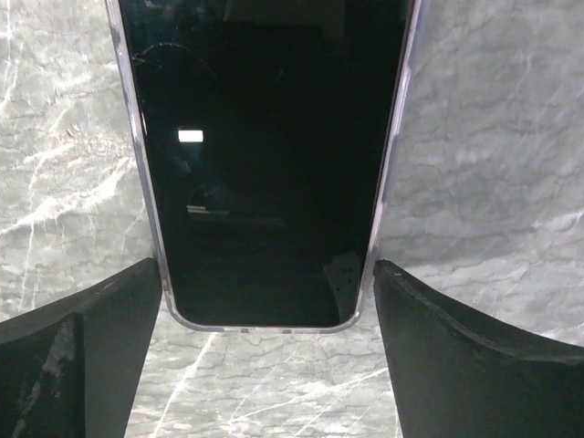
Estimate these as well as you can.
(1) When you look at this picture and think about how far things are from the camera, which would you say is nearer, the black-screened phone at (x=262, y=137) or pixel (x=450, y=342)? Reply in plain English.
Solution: Pretty sure it's pixel (x=450, y=342).
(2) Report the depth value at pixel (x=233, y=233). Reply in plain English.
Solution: About 139 millimetres.
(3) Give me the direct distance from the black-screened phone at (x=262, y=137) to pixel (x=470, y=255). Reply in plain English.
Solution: About 92 millimetres, straight-line.
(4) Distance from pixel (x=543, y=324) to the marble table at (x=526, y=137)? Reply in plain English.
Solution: Somewhere around 96 millimetres.
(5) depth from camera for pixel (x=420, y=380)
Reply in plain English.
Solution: Roughly 99 millimetres from the viewpoint.
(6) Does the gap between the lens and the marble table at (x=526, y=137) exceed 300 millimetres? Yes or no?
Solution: no
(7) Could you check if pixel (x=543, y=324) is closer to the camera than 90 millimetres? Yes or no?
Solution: no
